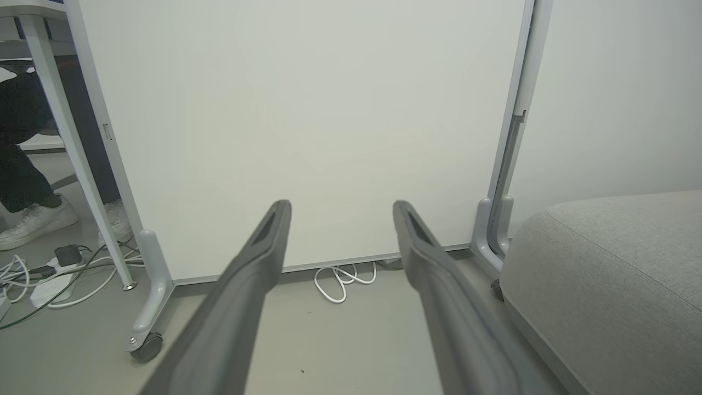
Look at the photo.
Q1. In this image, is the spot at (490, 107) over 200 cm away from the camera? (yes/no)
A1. no

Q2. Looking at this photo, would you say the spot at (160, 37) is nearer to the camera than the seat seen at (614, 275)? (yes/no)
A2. no

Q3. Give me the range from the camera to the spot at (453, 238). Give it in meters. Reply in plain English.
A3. In this image, the depth of the spot at (453, 238) is roughly 0.875 m.

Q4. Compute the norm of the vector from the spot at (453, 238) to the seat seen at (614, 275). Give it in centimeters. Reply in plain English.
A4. A string stretched from the spot at (453, 238) to the seat seen at (614, 275) would measure 48.2 cm.

